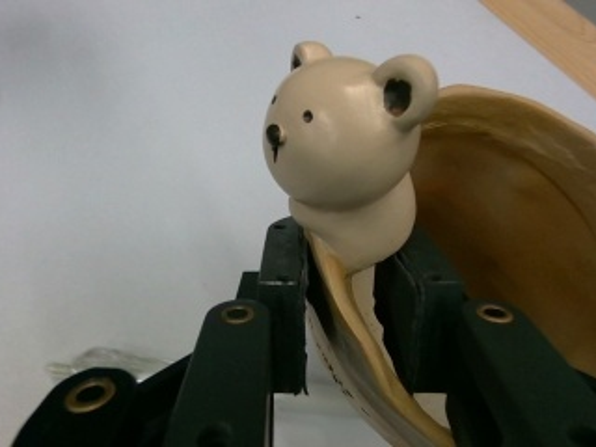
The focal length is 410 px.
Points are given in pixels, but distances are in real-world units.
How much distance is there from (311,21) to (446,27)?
9.6 centimetres

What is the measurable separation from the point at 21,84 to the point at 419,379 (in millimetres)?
284

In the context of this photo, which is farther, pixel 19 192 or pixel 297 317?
pixel 19 192

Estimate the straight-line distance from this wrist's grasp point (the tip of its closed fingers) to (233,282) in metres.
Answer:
0.090

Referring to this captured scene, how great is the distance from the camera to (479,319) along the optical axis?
0.066 m

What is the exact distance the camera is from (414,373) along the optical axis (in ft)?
0.246

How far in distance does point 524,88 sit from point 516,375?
0.258 metres

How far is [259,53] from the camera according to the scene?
0.881ft

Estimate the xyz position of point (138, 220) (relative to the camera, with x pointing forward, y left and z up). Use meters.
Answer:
(0.205, 0.080, 0.001)

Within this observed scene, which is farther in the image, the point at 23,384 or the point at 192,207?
the point at 192,207

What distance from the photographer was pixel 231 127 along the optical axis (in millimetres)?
236

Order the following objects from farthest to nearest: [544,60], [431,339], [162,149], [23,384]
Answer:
1. [544,60]
2. [162,149]
3. [23,384]
4. [431,339]

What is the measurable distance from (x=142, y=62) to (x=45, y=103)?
0.063m

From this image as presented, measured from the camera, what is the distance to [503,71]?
0.265 m

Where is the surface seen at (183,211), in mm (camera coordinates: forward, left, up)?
(208, 58, 6)

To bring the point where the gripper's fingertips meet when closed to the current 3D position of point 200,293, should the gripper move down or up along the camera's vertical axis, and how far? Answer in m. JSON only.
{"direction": "down", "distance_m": 0.026}

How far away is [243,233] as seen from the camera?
20.3 cm

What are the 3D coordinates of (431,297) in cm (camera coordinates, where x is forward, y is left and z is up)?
(7.2, -2.4, -1.3)

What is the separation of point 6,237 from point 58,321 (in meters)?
0.055

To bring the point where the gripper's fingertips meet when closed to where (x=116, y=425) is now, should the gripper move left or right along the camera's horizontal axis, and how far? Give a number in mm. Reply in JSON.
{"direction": "left", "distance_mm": 34}

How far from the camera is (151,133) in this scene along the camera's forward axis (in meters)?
0.233

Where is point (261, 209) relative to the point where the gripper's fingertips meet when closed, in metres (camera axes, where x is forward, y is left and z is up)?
(0.097, 0.029, 0.014)

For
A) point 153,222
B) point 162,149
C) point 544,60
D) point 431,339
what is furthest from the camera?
point 544,60

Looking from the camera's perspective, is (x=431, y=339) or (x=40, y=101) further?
(x=40, y=101)

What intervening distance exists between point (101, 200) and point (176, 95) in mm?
80

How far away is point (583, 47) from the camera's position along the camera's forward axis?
0.311 m

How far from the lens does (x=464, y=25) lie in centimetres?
28.8
